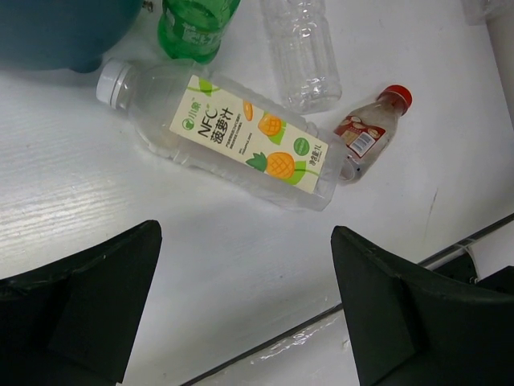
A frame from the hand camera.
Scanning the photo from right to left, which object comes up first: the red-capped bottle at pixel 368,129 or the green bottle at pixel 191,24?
the red-capped bottle

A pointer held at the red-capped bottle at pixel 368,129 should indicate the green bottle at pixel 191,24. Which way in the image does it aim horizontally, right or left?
left

